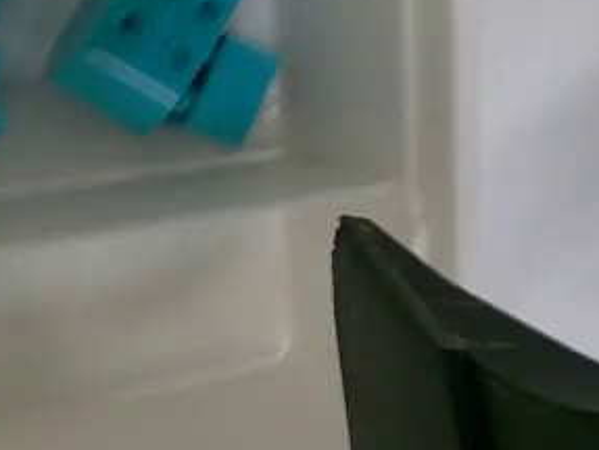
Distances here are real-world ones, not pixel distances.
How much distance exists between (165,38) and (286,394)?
5.20 inches

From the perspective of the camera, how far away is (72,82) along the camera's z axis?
0.212 m

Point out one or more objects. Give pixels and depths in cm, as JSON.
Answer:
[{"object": "larger tray", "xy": [428, 53], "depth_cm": 21.1}]

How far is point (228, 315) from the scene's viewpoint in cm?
29.0

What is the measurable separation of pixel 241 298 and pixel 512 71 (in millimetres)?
138

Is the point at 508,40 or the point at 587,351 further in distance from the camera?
the point at 587,351

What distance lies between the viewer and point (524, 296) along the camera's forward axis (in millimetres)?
354

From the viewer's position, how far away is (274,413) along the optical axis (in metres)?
0.275

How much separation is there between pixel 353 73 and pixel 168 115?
0.186 feet

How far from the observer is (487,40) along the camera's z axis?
318mm

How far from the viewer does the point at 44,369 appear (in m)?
0.263

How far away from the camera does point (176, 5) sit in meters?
0.214

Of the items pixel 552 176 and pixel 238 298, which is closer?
pixel 238 298

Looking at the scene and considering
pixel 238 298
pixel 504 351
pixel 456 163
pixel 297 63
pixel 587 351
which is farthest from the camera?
pixel 587 351

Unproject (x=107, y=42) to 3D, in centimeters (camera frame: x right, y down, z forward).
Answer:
(-5.0, -4.8, 20.8)

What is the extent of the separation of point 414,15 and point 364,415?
0.123 metres

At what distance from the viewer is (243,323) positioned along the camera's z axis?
29.4cm

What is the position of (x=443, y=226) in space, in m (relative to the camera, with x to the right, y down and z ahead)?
(0.036, 0.000, 0.220)
